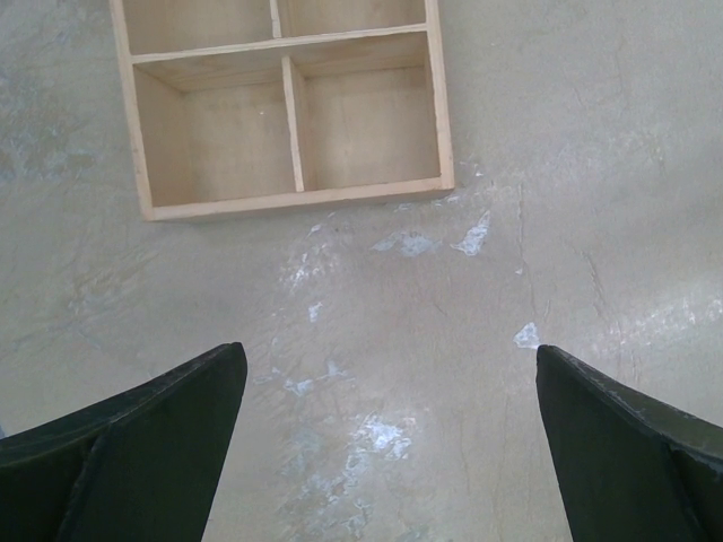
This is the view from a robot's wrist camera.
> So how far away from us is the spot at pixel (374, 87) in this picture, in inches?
11.5 in
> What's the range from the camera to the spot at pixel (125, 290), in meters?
0.322 m
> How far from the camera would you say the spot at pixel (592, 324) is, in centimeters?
29.1 cm
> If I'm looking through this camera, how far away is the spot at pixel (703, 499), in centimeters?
5.9 cm
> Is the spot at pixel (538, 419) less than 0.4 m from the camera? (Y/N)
Y
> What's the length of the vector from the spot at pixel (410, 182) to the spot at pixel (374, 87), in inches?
3.3 in
